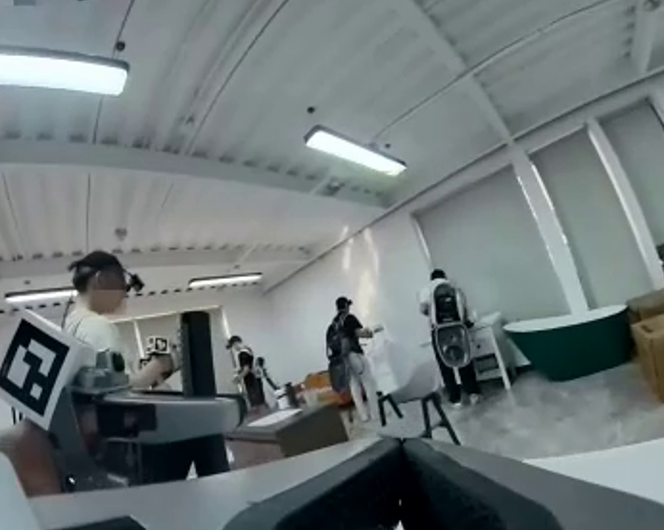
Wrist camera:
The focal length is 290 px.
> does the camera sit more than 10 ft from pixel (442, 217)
yep
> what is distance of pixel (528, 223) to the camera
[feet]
approximately 9.9 ft
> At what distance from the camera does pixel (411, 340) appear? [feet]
approximately 13.4 ft
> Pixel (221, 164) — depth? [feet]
approximately 8.6 ft
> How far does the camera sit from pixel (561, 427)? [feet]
approximately 4.7 ft
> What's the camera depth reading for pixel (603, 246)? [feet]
approximately 7.8 ft
